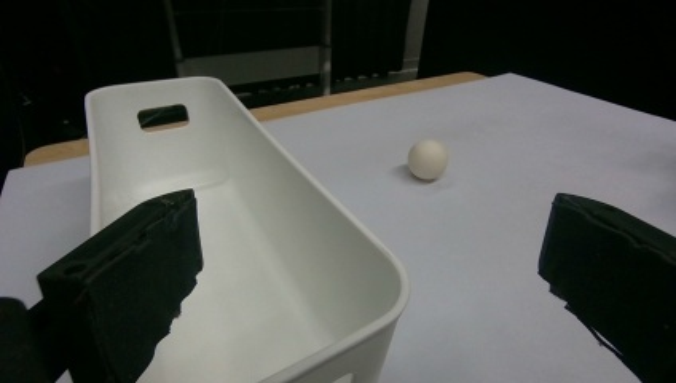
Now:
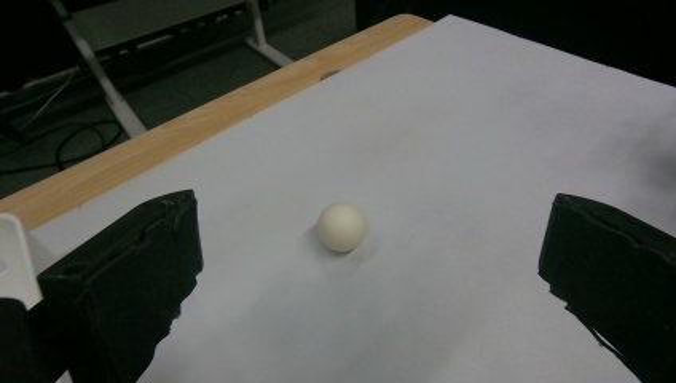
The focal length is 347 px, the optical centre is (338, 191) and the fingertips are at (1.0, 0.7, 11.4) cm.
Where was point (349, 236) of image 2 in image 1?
[434, 166]
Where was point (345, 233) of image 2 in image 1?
[431, 162]
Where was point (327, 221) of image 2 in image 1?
[419, 148]
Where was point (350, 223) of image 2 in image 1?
[437, 154]
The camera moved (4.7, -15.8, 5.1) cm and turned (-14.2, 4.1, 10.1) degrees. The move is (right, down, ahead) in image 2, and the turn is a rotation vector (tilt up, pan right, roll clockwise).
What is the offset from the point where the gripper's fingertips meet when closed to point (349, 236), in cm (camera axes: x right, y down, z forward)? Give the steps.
Match in image 1: (434, 166)
Lens distortion: small
Corrected for the turn = (434, 166) rotated by (14.2, -4.1, -10.1) degrees = (398, 62)
Disparity in y = 62 − 236 = -174 px
Pixels from centre = 62 − 191 = -129 px
Depth = (focal length × move down − pixels from centre × move ahead) / disparity = (347 × (-15.8) − (-129) × 5.1) / (-174) = (-5482.6 − (-657.9)) / (-174) = -4824.7 / (-174) = 27.7 cm
Right of the camera = (x − centre x) × depth / focal length = (349 − 338) × 27.7 / 347 = 0.9 cm
Down from the camera = (y − centre y) × depth / focal length = (236 − 191) × 27.7 / 347 = 3.6 cm
From the fingertips = (right, down, depth) − fingertips = (0.9, 3.6, 27.7) − (1.0, 0.7, 11.4) = (-0.1, 2.9, 16.3) cm
Would closing now pinch that exact spot? no
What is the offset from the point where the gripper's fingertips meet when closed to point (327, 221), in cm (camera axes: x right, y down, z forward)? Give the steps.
Match in image 1: (419, 148)
Lens distortion: small
Corrected for the turn = (419, 148) rotated by (14.2, -4.1, -10.1) degrees = (381, 45)
Disparity in y = 45 − 221 = -176 px
Pixels from centre = 45 − 191 = -146 px
Depth = (focal length × move down − pixels from centre × move ahead) / disparity = (347 × (-15.8) − (-146) × 5.1) / (-176) = (-5482.6 − (-744.6)) / (-176) = -4738 / (-176) = 26.9 cm
Right of the camera = (x − centre x) × depth / focal length = (327 − 338) × 26.9 / 347 = -0.9 cm
Down from the camera = (y − centre y) × depth / focal length = (221 − 191) × 26.9 / 347 = 2.3 cm
From the fingertips = (right, down, depth) − fingertips = (-0.9, 2.3, 26.9) − (1.0, 0.7, 11.4) = (-1.9, 1.6, 15.5) cm
Would closing now pinch that exact spot? no
